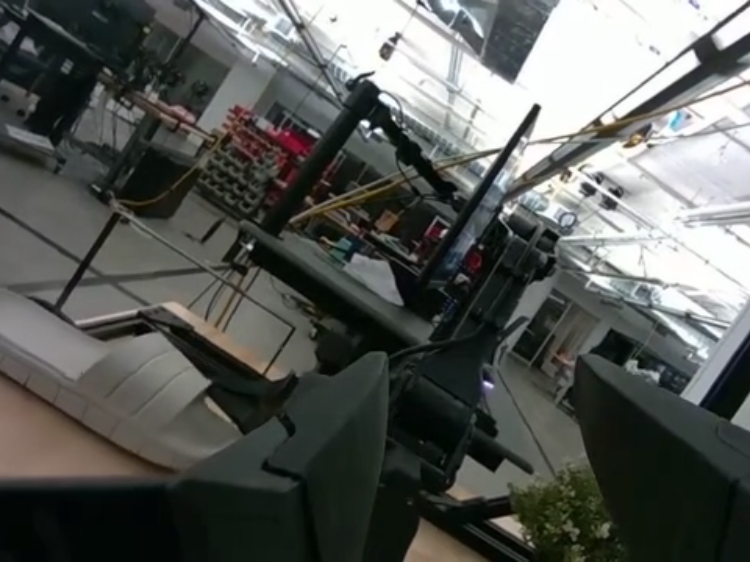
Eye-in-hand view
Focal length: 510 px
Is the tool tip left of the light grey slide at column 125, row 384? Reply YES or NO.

NO

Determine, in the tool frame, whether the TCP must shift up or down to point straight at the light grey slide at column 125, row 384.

Down.

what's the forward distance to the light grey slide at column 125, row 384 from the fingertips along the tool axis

Roughly 244mm.

